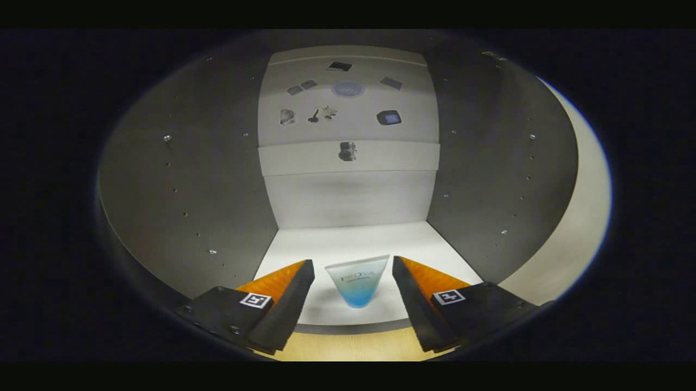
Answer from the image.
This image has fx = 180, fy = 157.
depth from camera for the spot at pixel [428, 298]
a. 7.9 centimeters
b. 3.8 centimeters
c. 16.5 centimeters
d. 1.8 centimeters
a
Is the gap between the camera and the spot at pixel [430, 139] smaller than 20 centimeters?
a. No
b. Yes
a
I need to know: is the cabinet at [348, 239] over 81 centimeters from the camera?
a. No
b. Yes
a
What's the depth to the spot at pixel [262, 99]?
a. 19.0 centimeters
b. 11.6 centimeters
c. 30.8 centimeters
c
